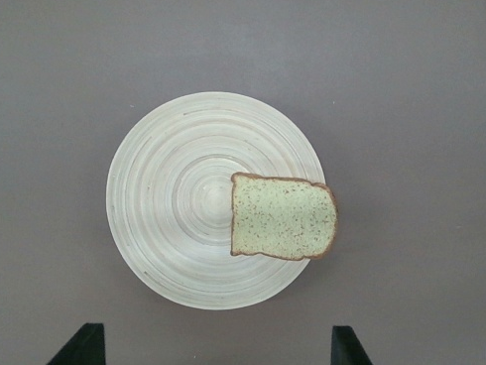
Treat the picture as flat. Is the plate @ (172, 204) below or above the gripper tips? Above.
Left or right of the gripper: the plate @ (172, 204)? Left.
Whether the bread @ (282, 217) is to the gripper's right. Yes.
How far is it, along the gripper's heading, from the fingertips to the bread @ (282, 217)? Approx. 0.348m.
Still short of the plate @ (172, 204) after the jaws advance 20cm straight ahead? Yes.
